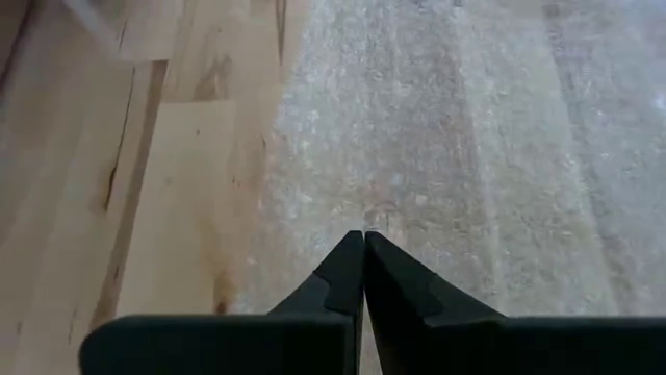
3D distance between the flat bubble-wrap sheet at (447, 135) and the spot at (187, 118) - 14 cm
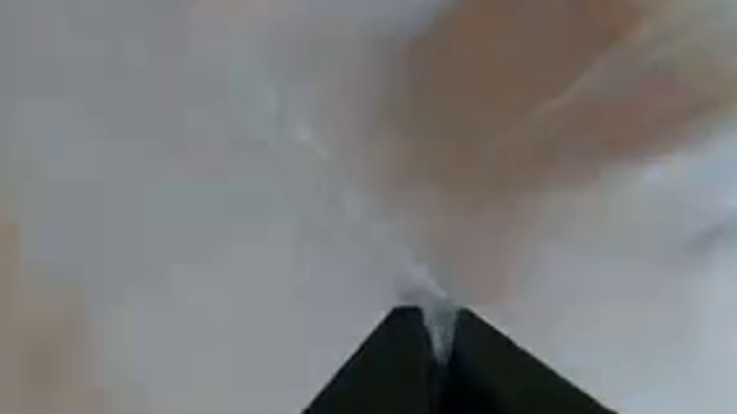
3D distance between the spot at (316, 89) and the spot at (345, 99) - 1 cm
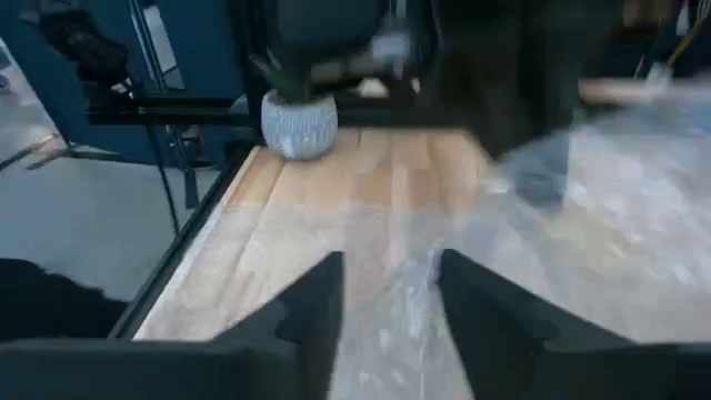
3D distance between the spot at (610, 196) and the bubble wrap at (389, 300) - 30 cm
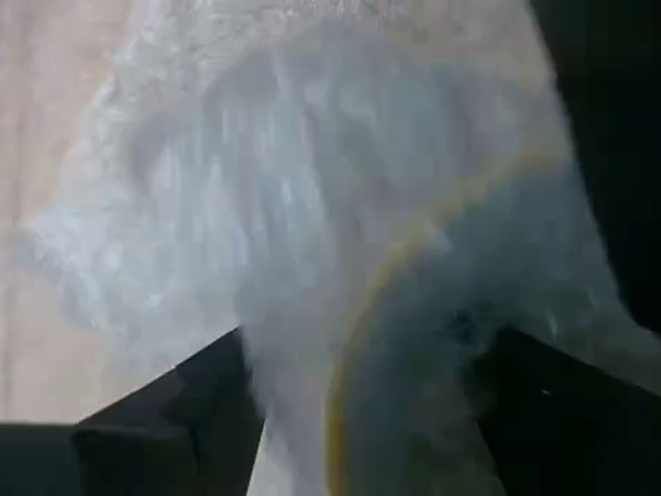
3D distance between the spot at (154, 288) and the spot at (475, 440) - 12 cm
